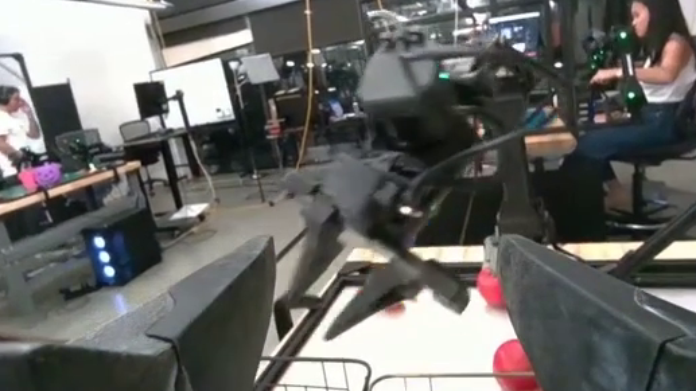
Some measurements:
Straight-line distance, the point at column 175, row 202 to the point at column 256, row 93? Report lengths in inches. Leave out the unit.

57.1

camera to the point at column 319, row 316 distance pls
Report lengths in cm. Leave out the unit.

81.0

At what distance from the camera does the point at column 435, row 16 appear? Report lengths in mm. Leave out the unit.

4579

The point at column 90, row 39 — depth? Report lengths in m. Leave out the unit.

4.577

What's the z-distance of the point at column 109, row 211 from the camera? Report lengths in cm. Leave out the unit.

336.6

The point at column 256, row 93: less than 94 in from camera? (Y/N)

N

